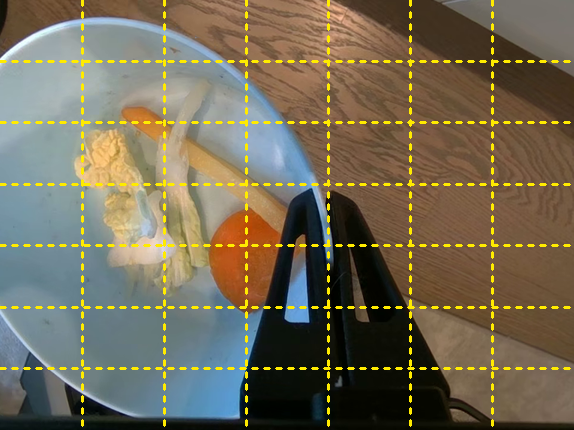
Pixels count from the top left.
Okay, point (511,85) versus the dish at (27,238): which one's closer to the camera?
dish at (27,238)
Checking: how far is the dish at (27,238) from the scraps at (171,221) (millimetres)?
52
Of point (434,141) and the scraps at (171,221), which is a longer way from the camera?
point (434,141)
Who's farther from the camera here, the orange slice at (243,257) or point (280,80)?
point (280,80)
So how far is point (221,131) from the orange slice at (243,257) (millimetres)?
50
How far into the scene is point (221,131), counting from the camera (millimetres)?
146
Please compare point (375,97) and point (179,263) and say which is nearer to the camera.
point (179,263)
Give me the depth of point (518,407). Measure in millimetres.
961
